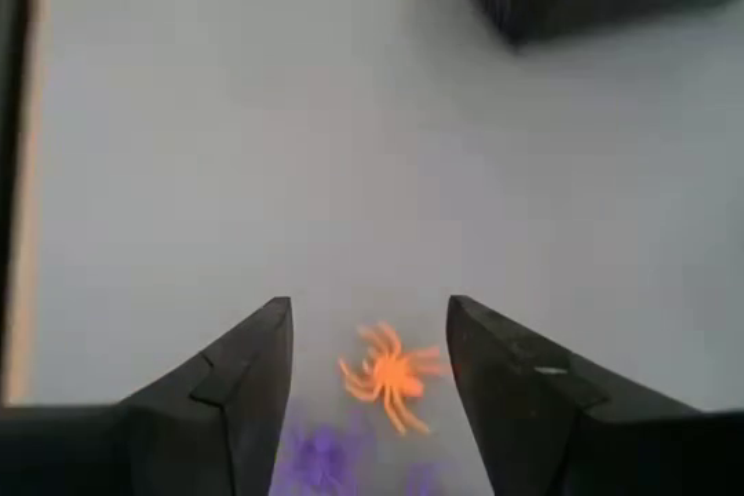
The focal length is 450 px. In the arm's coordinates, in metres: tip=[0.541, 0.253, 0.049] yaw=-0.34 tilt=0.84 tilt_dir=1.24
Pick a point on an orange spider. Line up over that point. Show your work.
Orange spider: at (391, 372)
Going straight down, the gripper lands at: (362, 363)
Gap right in the image ≈ 0.009 m
Gap up in the image ≈ -0.003 m
Image right, in the arm's axes = (cos(yaw), sin(yaw)) = (cos(-0.34), sin(-0.34)) = (0.943, -0.333)
Image up, in the arm's axes = (-sin(yaw), cos(yaw)) = (0.333, 0.943)
Move = gap right × image right + gap up × image up = 0.009 × (0.943, -0.333) + (-0.003) × (0.333, 0.943) = (0.007, -0.006) m
New position = tip + move = (0.541, 0.253) + (0.007, -0.006) = (0.548, 0.247) m
Length of the move = √(0.007² + (-0.006)²) = 0.009 m
Already lined up (within 0.02 m)? 0.009 < 0.02, so yes
